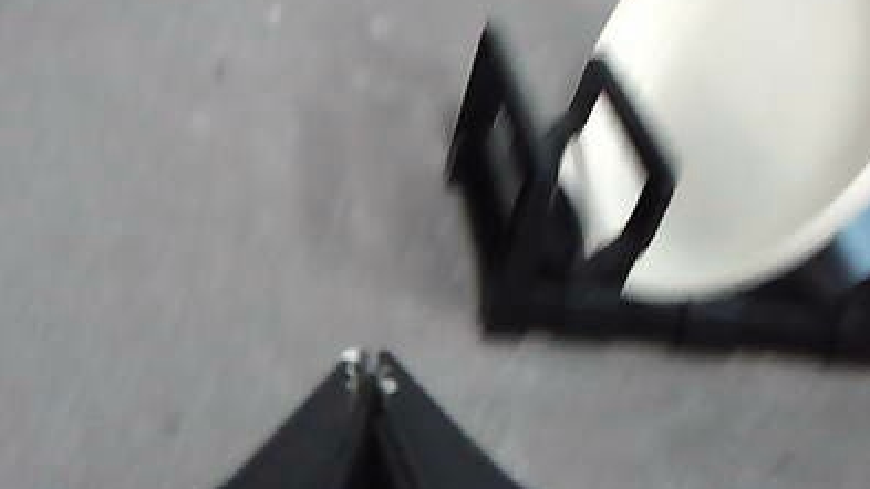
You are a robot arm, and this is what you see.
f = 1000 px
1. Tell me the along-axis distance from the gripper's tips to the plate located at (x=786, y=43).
Approx. 30.0 cm
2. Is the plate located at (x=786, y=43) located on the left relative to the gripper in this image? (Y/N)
N
